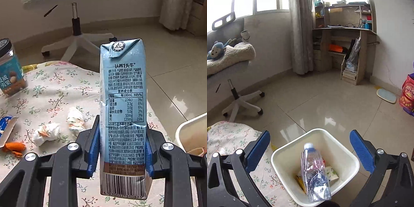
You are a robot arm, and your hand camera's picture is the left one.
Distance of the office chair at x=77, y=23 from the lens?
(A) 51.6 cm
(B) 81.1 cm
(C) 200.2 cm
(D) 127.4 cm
(B) 81.1 cm
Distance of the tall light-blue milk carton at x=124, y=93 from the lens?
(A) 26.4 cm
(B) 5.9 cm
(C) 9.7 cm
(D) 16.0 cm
(C) 9.7 cm
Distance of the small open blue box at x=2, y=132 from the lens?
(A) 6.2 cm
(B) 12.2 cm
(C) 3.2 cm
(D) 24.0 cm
(D) 24.0 cm
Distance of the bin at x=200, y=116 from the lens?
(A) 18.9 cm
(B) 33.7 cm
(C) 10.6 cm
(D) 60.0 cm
(B) 33.7 cm
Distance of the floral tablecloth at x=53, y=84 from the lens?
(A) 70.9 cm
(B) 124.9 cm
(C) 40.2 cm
(C) 40.2 cm
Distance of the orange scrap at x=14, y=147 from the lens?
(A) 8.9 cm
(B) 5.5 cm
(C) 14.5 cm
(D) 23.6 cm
(D) 23.6 cm
